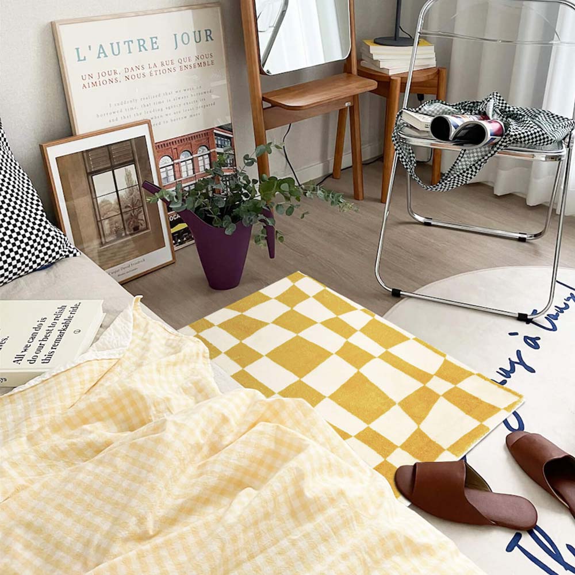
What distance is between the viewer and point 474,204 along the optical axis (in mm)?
2723

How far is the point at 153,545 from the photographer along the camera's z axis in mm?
805

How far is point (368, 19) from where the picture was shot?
9.29 feet

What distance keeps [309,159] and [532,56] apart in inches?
40.6

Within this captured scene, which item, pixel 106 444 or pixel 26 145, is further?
pixel 26 145

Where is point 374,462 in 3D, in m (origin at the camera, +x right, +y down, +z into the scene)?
(0.20, 0.41, 1.47)

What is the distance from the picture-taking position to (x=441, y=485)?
134 centimetres

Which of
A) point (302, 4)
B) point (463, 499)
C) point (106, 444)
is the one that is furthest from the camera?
point (302, 4)

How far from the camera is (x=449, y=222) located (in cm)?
257

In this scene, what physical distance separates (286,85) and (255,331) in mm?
1236

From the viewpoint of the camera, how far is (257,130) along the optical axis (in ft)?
7.76

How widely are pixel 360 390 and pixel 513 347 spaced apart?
51cm

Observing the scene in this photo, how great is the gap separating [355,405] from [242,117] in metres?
1.41

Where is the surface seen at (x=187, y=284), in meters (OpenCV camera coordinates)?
(-0.35, -0.01, 2.21)

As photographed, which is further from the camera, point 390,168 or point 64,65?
point 390,168

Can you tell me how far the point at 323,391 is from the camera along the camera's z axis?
1.68 m

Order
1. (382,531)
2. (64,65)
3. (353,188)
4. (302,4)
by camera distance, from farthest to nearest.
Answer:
(353,188) > (302,4) > (64,65) > (382,531)

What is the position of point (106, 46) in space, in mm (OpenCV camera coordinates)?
(-586, -778, 2029)

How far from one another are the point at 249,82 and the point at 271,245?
1.99 ft

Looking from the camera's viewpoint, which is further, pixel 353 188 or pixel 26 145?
pixel 353 188

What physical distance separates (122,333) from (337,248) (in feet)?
4.21

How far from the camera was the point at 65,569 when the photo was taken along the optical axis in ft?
2.66

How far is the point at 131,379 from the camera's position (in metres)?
1.10
